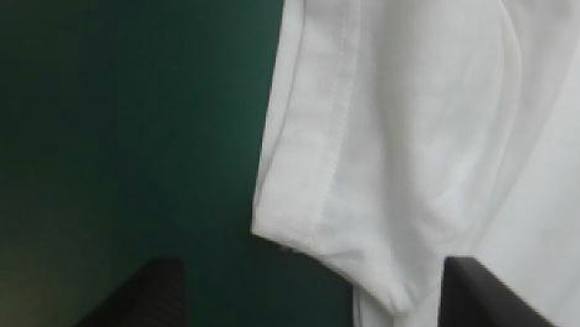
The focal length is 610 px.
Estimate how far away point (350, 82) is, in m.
0.23
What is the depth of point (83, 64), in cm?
23.3
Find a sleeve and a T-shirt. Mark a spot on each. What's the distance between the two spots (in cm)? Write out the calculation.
Sleeve: pixel (417, 81), depth ≈ 21.4 cm
T-shirt: pixel (492, 93), depth ≈ 22.5 cm
Offset across the image ≈ 2.9 cm
Depth offset = 22.5 − 21.4 = 1.1 cm
Total distance = √(offset across the image² + depth offset²) = √(2.9² + 1.1²) = 3.1 cm
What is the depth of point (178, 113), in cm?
23.3
